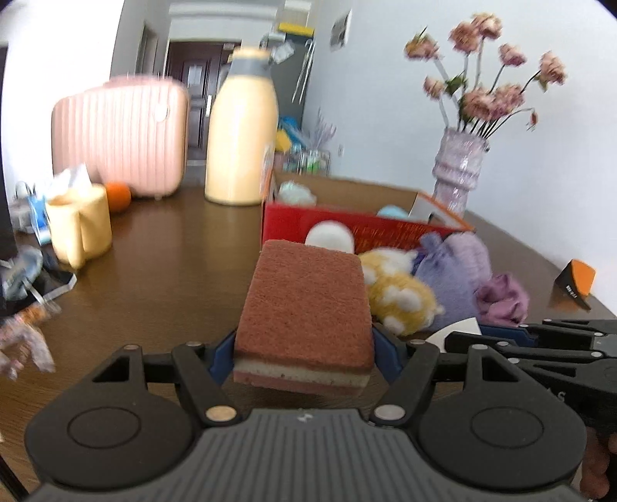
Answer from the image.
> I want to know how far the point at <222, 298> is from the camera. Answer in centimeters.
28.4 centimeters
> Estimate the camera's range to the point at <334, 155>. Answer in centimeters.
208.5 centimeters
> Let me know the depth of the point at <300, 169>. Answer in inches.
84.6 inches
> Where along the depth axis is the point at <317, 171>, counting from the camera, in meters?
2.111 meters
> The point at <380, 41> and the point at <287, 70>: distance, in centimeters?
155.4 centimeters
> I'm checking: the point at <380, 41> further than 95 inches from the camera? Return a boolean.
false
